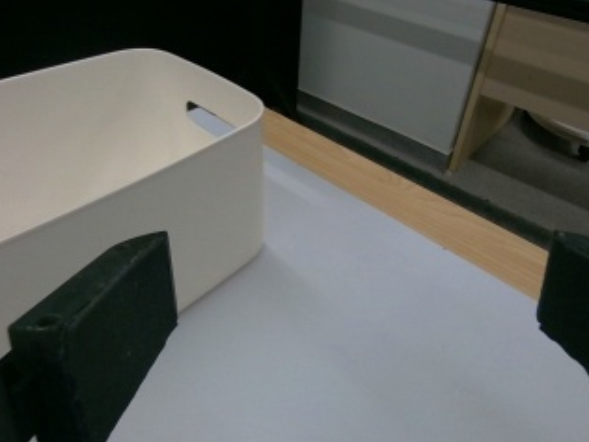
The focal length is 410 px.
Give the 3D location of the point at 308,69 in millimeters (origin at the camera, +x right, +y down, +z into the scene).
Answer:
(62, -645, 1729)

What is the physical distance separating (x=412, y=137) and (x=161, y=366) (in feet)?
4.698

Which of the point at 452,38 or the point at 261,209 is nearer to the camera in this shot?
the point at 261,209

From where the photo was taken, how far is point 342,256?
38.8 cm

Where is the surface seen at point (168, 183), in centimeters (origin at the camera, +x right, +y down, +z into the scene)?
(-7.5, -2.3, 25.0)

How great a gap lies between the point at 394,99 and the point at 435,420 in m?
1.408

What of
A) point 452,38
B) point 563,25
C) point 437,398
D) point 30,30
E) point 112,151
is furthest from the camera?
point 452,38

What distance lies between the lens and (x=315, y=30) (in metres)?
1.596

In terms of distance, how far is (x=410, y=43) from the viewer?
53.31 inches

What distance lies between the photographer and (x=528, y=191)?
143.7 centimetres

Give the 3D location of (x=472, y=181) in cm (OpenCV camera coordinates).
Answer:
(66.9, -14.7, 147.9)

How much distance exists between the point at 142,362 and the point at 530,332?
337mm

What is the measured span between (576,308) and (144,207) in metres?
0.226

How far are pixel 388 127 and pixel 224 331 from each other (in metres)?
1.416

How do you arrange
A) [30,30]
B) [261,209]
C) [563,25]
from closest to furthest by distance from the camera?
[261,209], [30,30], [563,25]

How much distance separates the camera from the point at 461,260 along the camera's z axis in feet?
1.251

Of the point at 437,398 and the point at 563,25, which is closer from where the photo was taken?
the point at 437,398

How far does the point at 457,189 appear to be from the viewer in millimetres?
1450

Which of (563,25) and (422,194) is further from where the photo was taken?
(563,25)

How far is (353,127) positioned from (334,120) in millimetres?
95

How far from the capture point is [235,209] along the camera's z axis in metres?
0.316

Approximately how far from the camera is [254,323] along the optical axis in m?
0.334

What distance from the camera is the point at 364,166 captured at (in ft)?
1.739
